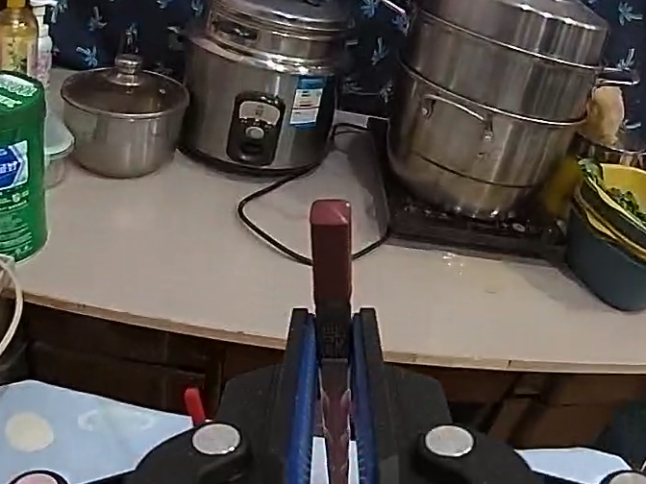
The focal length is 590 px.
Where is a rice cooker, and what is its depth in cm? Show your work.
Position in the image: (270, 43)
Endpoints: (184, 64), (337, 84)
Apparent size = sqrt((337 - 184)**2 + (84 - 64)**2) = 154 px
Actual size ~ 22.4 cm
Depth = focal length * actual size / apparent size = 590 * 22.4 / 154 = 85.8 cm
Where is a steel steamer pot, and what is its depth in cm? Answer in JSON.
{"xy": [500, 69], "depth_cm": 71.6}
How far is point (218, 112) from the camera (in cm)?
82.6
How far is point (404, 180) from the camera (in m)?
0.848
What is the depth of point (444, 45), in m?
0.745
